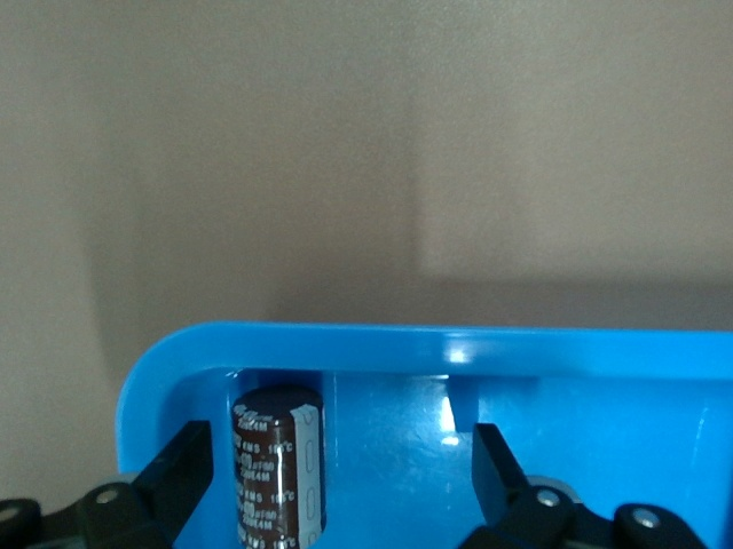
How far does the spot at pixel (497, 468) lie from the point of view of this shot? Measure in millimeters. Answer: 120 millimeters
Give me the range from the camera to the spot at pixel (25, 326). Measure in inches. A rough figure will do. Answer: 6 inches
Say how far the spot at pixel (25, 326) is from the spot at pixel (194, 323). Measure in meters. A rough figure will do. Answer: 0.06 meters
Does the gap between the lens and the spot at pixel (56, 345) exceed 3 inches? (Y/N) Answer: Y
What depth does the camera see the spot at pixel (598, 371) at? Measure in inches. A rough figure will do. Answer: 5 inches
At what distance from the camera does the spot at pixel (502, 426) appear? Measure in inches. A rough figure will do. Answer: 6 inches
